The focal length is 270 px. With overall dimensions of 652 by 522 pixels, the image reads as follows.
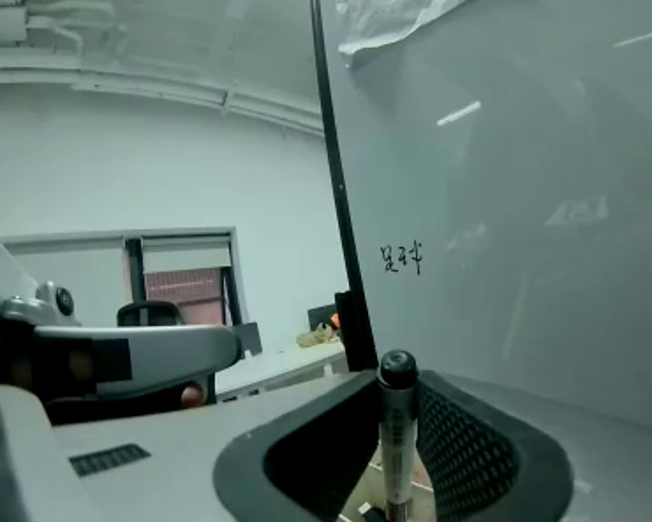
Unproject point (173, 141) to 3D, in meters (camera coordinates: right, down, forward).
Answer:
(-1.294, -0.939, 2.052)

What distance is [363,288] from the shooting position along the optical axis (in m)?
0.28

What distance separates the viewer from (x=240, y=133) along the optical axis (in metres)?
2.36

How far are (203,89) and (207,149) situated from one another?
493 millimetres

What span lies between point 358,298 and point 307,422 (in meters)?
0.22

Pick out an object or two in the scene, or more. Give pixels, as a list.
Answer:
- whiteboard marker (399, 459)

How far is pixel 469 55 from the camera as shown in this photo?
15.7 centimetres

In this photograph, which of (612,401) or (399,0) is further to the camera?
(399,0)

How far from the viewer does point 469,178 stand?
17.4cm

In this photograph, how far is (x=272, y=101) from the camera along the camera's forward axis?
7.267 feet

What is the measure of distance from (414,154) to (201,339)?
0.679 feet

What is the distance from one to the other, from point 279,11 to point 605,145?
277.7cm

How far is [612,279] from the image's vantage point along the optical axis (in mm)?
101

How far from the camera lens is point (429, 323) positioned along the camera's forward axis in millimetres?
218

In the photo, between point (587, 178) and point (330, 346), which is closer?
point (587, 178)

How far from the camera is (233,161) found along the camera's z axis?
230.3 centimetres

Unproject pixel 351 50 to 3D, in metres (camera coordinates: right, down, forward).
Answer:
(0.017, -0.241, 0.257)

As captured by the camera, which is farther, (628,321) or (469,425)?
(628,321)
